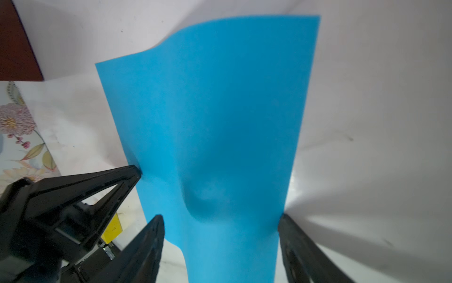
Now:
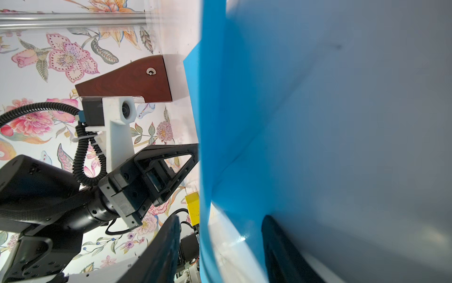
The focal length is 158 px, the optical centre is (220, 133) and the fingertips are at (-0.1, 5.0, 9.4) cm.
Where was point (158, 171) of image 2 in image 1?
[73, 217]
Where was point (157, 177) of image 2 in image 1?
[73, 224]
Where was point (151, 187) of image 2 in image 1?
[66, 243]
